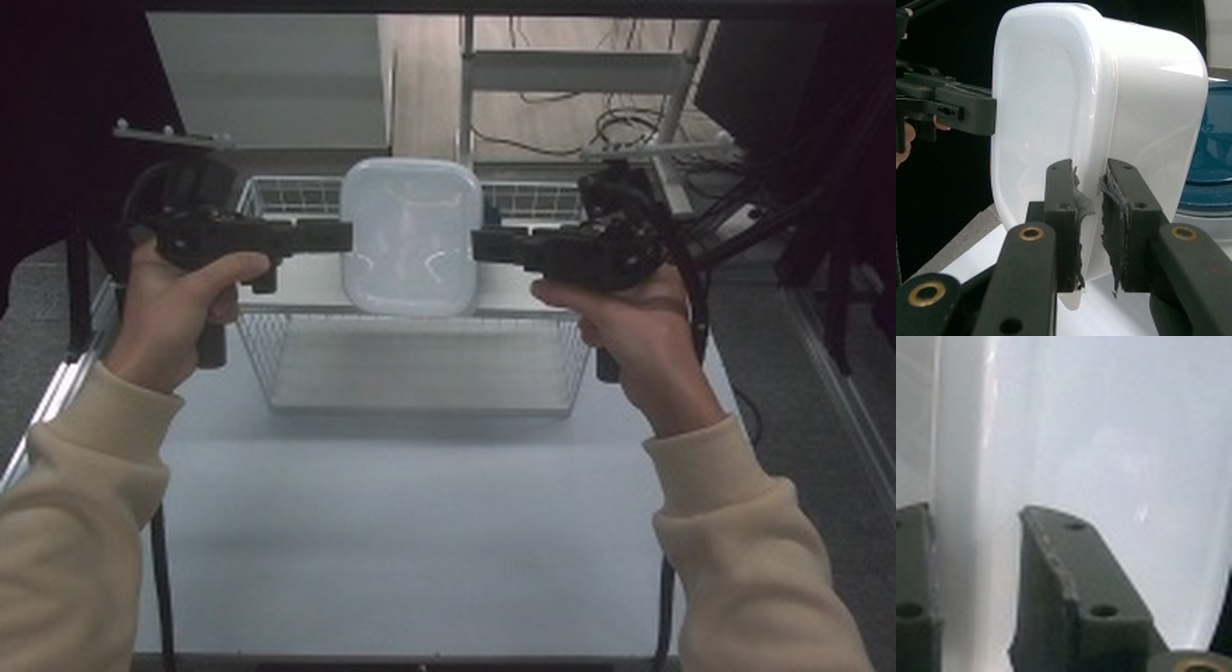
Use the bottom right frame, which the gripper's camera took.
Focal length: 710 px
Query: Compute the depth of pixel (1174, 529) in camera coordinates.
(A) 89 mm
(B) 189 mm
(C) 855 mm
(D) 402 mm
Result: B
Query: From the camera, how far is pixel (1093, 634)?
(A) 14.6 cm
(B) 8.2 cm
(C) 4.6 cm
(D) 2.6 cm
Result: B
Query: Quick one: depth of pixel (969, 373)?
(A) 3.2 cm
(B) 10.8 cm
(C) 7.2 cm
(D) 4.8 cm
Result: B
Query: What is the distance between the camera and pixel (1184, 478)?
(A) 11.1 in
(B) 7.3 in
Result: B
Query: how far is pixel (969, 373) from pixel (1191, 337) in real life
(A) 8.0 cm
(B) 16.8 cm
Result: A
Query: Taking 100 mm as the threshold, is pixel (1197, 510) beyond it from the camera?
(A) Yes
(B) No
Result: A
